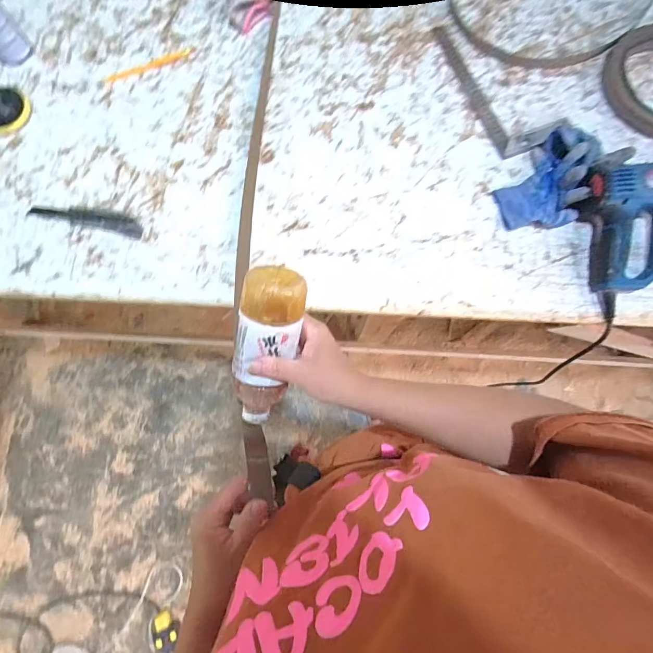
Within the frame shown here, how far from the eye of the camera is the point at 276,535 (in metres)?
0.335

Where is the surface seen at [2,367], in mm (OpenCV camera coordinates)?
(-1056, 133, 1272)

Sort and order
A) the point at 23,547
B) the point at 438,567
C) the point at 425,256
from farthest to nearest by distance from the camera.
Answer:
the point at 23,547 → the point at 425,256 → the point at 438,567

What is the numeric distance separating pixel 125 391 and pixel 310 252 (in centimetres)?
94.2

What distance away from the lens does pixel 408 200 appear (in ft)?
2.090

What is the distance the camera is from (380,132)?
2.185ft

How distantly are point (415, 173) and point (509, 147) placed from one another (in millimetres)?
160

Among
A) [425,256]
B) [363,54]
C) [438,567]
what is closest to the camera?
[438,567]

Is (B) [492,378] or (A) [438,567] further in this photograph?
(B) [492,378]

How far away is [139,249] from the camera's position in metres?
0.610

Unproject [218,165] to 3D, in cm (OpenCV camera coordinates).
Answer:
(-18.1, -26.9, 65.2)

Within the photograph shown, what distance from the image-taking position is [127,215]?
622 millimetres

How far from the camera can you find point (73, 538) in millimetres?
1161

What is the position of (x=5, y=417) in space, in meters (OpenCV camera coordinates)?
(-1.012, 0.286, 1.230)

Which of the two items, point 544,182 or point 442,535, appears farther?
point 544,182

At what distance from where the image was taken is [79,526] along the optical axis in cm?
116.8

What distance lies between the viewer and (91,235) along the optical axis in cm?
61.5

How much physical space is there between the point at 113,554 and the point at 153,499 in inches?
7.48

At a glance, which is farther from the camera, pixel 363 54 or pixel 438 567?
pixel 363 54

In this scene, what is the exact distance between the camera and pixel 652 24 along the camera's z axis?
0.696 m

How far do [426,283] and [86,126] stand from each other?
633 mm

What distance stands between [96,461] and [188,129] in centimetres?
103.9

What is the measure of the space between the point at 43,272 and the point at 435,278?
0.607m
